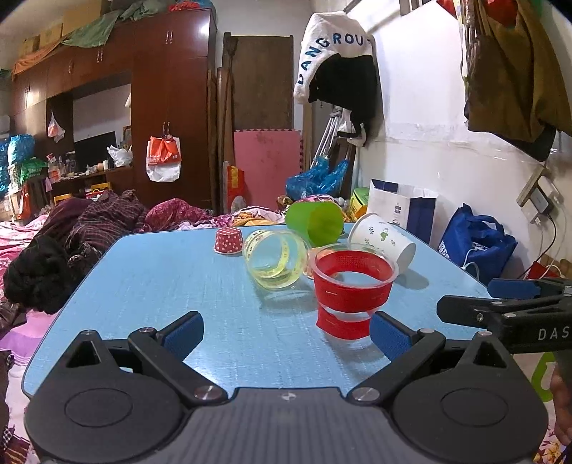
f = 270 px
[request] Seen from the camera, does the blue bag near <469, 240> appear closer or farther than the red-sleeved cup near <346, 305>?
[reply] farther
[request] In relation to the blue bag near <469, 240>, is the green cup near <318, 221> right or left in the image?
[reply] left
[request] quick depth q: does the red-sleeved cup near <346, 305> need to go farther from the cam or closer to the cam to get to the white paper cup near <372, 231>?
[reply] farther
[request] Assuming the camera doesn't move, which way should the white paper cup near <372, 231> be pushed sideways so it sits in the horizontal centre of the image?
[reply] left
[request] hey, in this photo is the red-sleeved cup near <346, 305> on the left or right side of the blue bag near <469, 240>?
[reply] left
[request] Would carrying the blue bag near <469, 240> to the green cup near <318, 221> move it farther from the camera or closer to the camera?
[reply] closer
